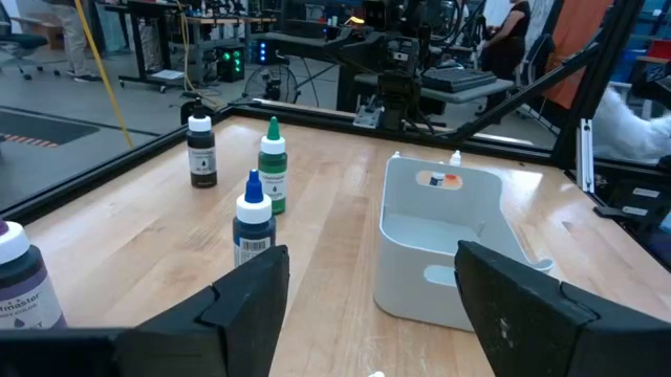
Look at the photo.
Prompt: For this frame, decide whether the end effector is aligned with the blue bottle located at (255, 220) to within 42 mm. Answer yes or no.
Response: no

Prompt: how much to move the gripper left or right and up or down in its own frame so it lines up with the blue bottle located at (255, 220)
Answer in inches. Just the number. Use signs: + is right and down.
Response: -3.0, 2.2

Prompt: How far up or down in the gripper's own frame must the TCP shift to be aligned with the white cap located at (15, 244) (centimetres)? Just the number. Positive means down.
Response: 4.4

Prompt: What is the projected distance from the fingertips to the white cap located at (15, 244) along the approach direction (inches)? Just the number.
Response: 3.3

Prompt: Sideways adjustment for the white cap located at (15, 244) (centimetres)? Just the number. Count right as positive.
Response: -20.6

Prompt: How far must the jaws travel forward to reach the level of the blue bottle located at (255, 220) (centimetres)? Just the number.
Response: 14.4

